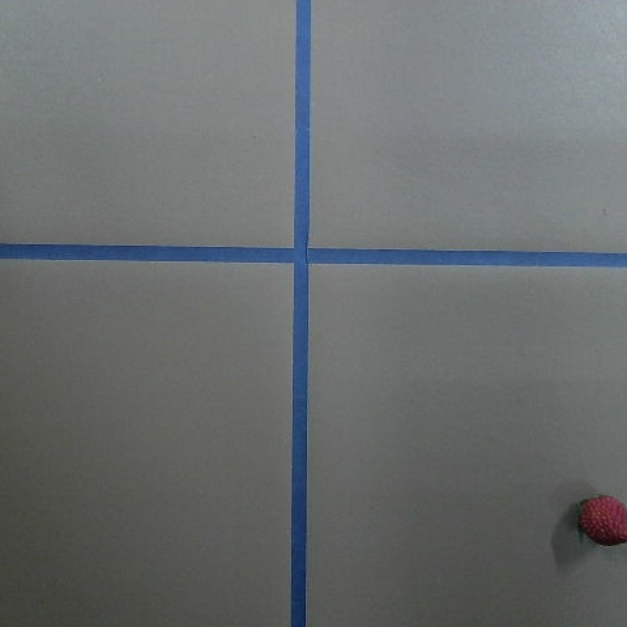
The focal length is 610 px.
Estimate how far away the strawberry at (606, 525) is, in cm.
36.6
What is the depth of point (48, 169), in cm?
39.6
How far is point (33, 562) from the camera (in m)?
0.390
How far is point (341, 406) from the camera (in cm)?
40.1
